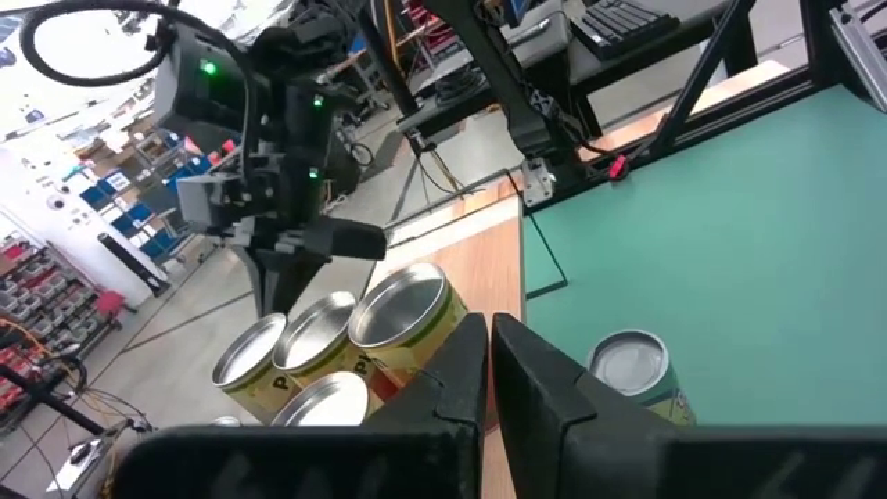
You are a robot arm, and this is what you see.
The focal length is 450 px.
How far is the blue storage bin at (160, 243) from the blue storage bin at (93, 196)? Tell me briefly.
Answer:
approx 32.3 inches
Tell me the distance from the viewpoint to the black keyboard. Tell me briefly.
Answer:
Estimated at 40.2 inches.
